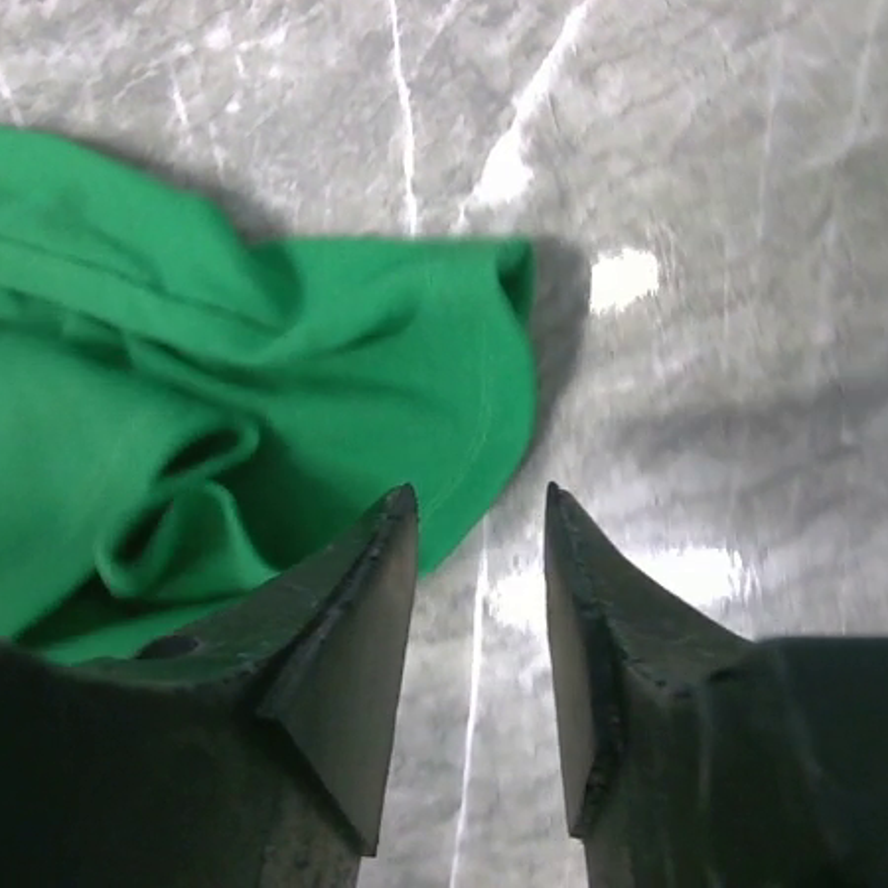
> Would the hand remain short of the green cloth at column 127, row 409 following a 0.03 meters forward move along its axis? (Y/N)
Y.
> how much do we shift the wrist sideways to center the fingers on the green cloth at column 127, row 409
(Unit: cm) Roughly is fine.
10 centimeters left.
